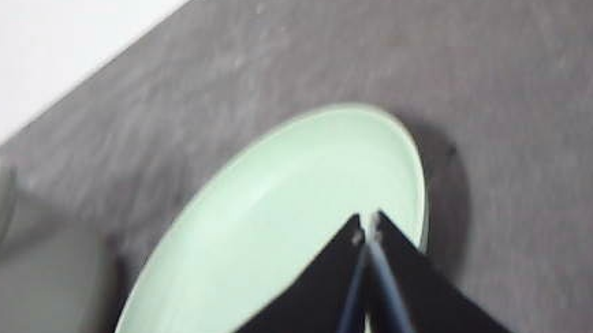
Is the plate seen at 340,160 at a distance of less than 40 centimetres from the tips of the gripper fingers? Yes.
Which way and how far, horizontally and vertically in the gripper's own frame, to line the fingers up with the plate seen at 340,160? 1.5 centimetres to the left, 7.7 centimetres down.
